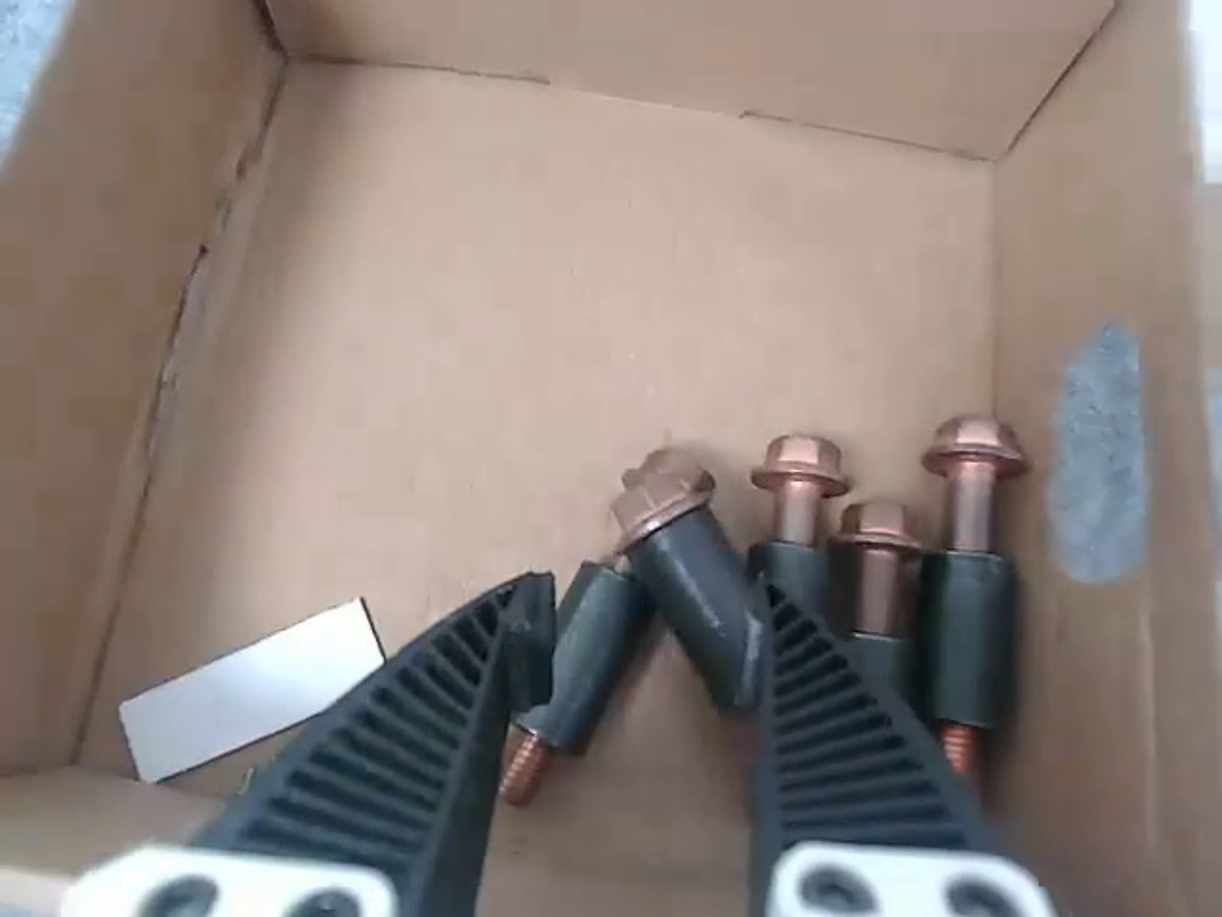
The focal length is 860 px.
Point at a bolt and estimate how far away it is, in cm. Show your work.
Location: (799, 469)
Opposite edges: (773, 523), (825, 440)
Size in pixels = √((825 - 773)² + (523 - 440)²) = 98 px
Physical size ≈ 2.1 cm
Depth = focal length · physical size / size in pixels = 860 · 2.1 / 98 = 18.4 cm
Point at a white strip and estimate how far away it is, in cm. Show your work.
Location: (270, 686)
Opposite edges: (131, 747), (375, 638)
Size in pixels = √((375 - 131)² + (747 - 638)²) = 267 px
Physical size ≈ 5.1 cm
Depth = focal length · physical size / size in pixels = 860 · 5.1 / 267 = 16.4 cm
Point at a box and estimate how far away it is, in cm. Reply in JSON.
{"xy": [367, 276], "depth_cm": 19.9}
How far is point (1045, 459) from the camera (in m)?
0.18
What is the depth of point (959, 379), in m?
0.20
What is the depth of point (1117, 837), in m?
0.14
